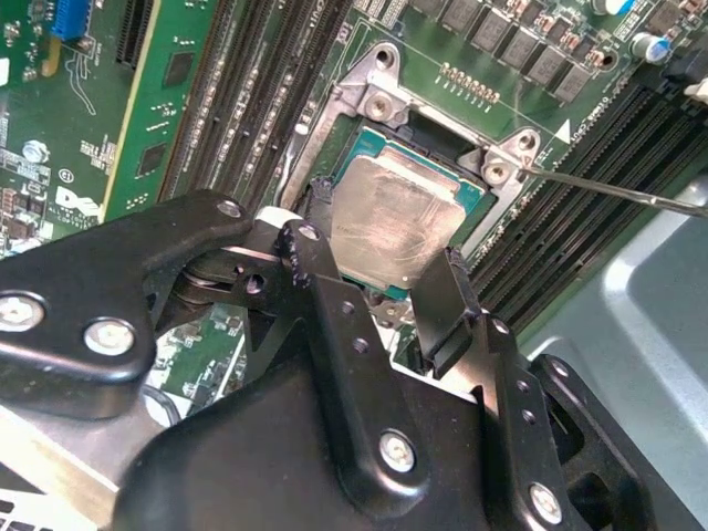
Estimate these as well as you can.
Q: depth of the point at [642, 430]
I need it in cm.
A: It's about 14.1 centimeters away.
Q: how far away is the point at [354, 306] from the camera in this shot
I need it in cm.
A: 8.7 centimeters, roughly.
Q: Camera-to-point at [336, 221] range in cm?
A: The point at [336, 221] sits about 14.5 centimeters away.
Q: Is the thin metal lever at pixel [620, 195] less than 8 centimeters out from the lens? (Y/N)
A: N
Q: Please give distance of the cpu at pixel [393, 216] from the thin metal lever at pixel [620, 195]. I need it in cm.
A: It's about 6.4 centimeters.
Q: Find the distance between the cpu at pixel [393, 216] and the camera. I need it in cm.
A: 14.4 centimeters or so.
